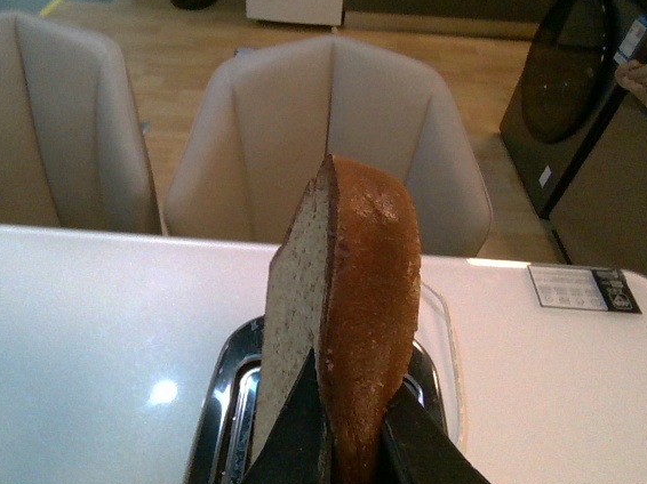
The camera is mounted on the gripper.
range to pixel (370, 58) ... 70.4 cm
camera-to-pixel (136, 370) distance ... 48.4 cm
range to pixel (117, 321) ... 52.4 cm
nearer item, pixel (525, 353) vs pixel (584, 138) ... pixel (525, 353)
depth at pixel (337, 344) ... 7.6 cm
